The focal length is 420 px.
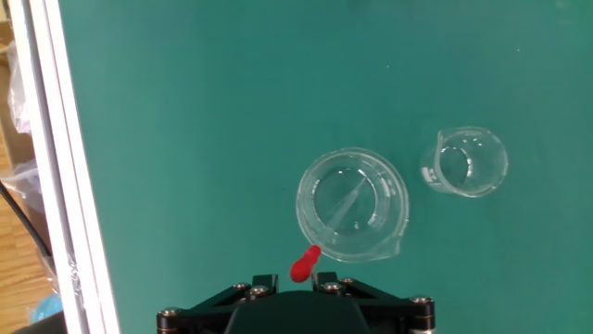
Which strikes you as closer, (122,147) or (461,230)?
(461,230)

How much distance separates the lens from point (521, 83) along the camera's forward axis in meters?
0.424

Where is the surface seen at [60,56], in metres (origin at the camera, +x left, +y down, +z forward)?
(0.261, -0.127, 0.457)

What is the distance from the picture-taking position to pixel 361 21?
1.438 feet

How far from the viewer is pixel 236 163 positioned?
1.448 ft

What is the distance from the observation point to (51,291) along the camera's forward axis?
1.277 meters

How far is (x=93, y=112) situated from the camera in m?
0.454

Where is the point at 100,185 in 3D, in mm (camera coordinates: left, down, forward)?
(214, 13, 450)

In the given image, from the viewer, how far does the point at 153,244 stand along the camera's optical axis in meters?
0.444

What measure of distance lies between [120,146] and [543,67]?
44.5 cm

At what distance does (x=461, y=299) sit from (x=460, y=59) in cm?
24.2

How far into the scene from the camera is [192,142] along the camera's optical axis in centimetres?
44.5

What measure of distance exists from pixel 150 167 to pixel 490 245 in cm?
36.0

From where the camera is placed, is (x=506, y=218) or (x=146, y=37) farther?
(x=146, y=37)

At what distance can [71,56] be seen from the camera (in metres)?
0.459

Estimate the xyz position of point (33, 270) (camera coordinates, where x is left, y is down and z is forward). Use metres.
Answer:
(0.823, 0.301, 1.295)

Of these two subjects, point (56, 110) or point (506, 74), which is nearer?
point (506, 74)

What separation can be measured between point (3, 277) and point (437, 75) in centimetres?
144.1

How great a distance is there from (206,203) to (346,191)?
0.487 ft

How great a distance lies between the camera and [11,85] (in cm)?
80.8
